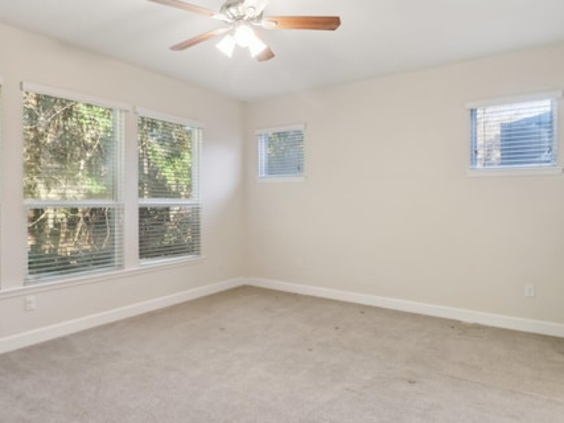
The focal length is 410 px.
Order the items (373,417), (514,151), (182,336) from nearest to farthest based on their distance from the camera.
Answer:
(373,417) → (182,336) → (514,151)

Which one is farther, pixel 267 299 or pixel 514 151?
pixel 267 299

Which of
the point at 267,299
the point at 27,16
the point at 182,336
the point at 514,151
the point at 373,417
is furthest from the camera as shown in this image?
the point at 267,299

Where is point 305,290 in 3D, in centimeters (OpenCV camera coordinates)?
(28, 103, 546)

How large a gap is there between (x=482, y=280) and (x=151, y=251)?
349 cm

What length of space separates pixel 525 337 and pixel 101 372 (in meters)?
3.65

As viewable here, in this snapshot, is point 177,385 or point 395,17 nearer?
point 177,385

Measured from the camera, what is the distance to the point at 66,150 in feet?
11.7

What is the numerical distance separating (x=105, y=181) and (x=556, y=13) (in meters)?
4.12

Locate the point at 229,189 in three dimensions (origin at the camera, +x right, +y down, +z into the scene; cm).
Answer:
(-76, -31, 564)

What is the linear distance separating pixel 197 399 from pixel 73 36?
3138mm

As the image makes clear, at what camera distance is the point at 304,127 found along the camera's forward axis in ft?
17.6

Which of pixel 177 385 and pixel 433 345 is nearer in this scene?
pixel 177 385

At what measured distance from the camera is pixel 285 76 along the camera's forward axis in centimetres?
468

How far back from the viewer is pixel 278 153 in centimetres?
569

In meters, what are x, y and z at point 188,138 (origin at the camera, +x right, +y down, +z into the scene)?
(-1.20, -0.93, 5.00)

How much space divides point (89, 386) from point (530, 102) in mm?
4504

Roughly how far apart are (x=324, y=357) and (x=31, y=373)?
219 cm

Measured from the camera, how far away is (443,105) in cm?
452

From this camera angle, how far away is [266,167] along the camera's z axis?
5803mm

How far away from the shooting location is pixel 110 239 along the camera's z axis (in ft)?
13.2

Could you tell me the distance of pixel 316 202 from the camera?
5.33 meters

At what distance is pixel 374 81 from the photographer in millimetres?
4881
